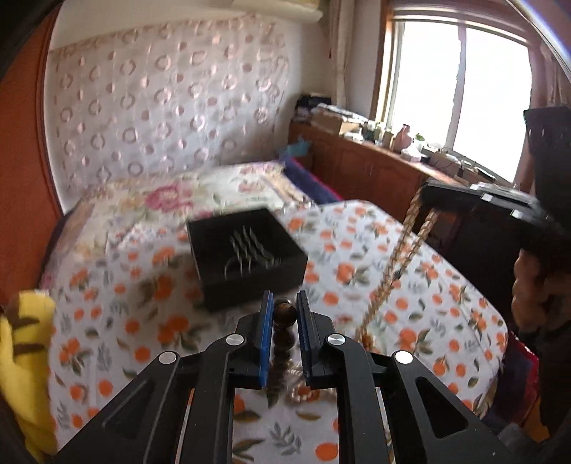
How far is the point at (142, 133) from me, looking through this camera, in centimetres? I'd estimate 144.7 cm.
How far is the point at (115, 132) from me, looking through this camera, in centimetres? I'd estimate 129.1 cm.
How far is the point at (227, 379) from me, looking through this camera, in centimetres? I'd estimate 5.9 cm.
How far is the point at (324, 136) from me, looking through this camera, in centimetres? I'd estimate 175.1 cm.
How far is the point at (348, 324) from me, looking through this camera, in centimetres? I'd estimate 24.6 cm.
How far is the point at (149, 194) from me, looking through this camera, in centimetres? I'd estimate 102.2 cm.
